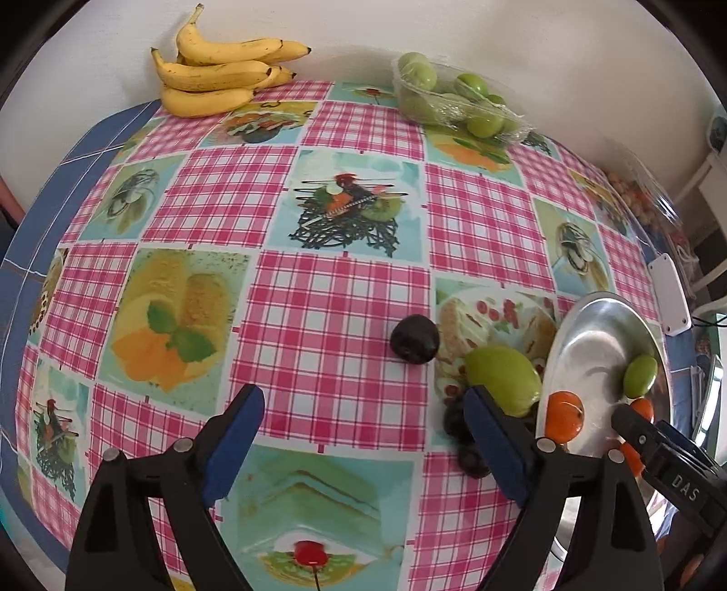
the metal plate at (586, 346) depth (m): 0.188
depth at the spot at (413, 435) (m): 0.156
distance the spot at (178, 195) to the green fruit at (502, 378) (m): 0.302
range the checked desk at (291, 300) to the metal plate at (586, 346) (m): 0.250
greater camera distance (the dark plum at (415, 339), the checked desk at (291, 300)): checked desk
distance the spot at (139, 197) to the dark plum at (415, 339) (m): 0.300
